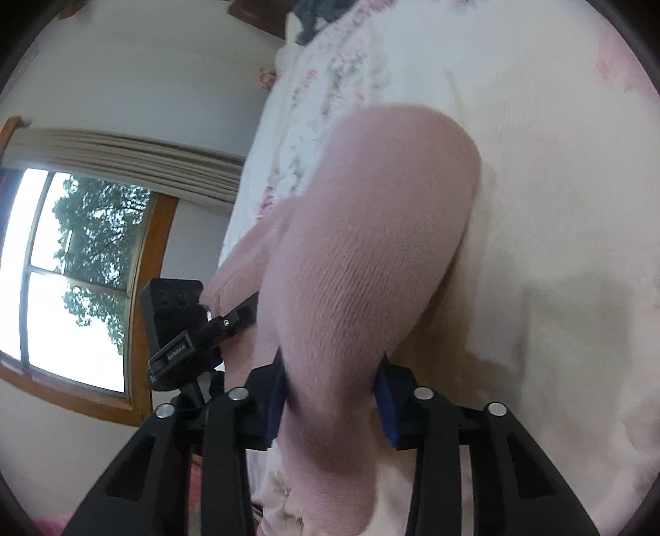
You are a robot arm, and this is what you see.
Of the point at (x=170, y=128) and the point at (x=371, y=354), the lower depth value goes to the point at (x=371, y=354).
The point at (x=345, y=198) sits 0.11 meters from the camera.
Going straight from the point at (x=371, y=354) to the point at (x=222, y=90) covers 1.85 meters.
The photo places the point at (x=246, y=89) at a depth of 1.29 meters.
The estimated depth of the point at (x=188, y=114) from the camera is 1.10 meters.
